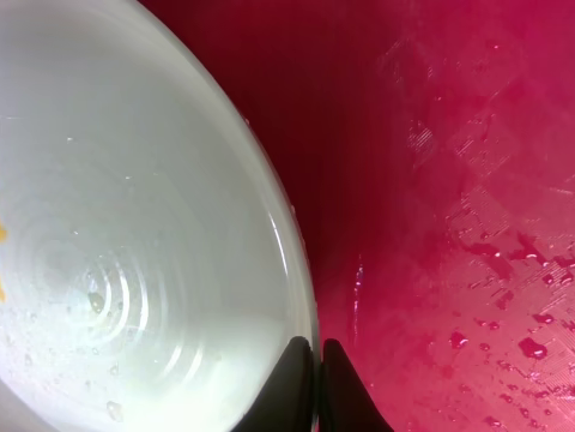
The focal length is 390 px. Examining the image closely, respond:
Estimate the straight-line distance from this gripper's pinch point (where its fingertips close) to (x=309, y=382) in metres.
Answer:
0.019

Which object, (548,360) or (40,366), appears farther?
(40,366)

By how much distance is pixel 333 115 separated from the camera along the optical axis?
9.7 centimetres

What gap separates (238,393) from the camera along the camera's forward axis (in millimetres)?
122

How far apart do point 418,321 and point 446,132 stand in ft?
0.165

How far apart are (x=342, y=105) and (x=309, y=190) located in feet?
0.077

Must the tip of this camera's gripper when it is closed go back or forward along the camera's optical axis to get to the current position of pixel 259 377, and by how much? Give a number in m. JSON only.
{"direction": "forward", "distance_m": 0.024}

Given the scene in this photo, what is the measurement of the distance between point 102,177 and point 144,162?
0.62 inches

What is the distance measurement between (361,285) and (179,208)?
0.182 feet

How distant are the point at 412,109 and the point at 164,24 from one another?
0.227 feet

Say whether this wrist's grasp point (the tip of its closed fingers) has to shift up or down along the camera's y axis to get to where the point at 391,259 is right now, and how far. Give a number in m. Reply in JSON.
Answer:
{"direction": "up", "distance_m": 0.023}

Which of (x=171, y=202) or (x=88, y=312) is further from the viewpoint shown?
(x=88, y=312)

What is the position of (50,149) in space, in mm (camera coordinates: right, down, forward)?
(-71, -20, 122)

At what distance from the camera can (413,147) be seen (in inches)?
3.63

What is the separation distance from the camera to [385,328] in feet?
0.352

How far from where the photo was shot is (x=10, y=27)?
0.381ft

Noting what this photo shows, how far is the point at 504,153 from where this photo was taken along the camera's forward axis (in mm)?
86

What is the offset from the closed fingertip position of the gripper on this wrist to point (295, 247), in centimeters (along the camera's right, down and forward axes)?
(-0.4, -2.6, 1.2)

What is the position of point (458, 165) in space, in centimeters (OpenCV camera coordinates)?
(4.1, -1.2, 9.0)

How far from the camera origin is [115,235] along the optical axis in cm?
12.2

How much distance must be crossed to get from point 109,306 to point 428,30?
0.122 m

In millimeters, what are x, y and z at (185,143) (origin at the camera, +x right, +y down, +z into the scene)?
(-27, -20, 107)

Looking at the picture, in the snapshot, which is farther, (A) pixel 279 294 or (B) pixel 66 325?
(B) pixel 66 325

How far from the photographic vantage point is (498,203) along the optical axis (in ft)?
0.291

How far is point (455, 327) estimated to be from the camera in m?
0.100
